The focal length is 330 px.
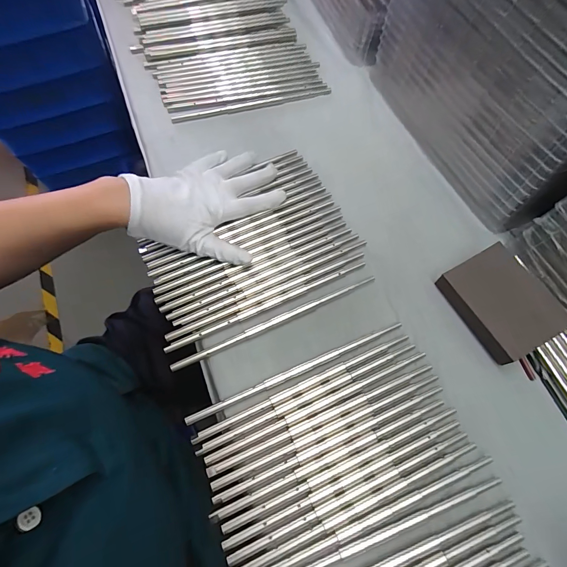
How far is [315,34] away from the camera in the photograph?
499 mm

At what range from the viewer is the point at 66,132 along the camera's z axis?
108.5 centimetres

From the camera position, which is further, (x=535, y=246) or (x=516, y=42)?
(x=535, y=246)

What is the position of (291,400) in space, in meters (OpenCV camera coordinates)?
(0.007, 0.102, 0.293)

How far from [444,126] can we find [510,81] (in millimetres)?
89

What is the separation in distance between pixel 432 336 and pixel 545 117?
0.210 m

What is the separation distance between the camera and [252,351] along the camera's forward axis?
12.37 inches

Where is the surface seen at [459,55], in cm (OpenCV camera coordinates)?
(17.4, -22.6, 33.0)

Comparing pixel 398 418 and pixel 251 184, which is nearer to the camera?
pixel 398 418

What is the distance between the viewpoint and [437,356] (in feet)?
1.026

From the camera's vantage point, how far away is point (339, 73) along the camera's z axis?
462mm

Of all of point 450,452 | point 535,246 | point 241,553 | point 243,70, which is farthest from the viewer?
point 243,70

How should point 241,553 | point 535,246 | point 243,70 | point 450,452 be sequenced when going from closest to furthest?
point 241,553, point 450,452, point 535,246, point 243,70

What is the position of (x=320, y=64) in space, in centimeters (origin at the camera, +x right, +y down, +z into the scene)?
(5.2, -30.8, 46.9)

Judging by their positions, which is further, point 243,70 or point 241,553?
point 243,70

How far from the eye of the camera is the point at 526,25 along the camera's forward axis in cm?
27.1

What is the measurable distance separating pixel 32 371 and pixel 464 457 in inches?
13.01

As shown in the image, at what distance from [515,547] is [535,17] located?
0.411m

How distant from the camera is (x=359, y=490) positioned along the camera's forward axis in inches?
10.47

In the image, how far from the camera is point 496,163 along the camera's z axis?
1.125 feet

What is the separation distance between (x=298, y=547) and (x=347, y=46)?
1.893ft

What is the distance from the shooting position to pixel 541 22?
26.1 centimetres

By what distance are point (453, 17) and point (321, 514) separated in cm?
45.7
